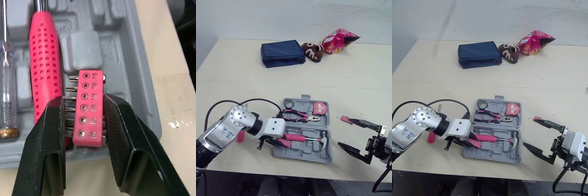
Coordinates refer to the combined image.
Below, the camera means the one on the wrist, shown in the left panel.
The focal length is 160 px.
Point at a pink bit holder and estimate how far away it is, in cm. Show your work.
Location: (88, 110)
Edge pixels: (76, 107), (103, 109)
Size in the image = √((103 - 76)² + (109 - 107)²) = 27 px
True size ≈ 1.6 cm
Distance from the camera = focal length · true size / size in the image = 160 · 1.6 / 27 = 9.5 cm
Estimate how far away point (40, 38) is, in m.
0.11
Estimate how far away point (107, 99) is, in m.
0.09
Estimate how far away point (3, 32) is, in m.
0.12
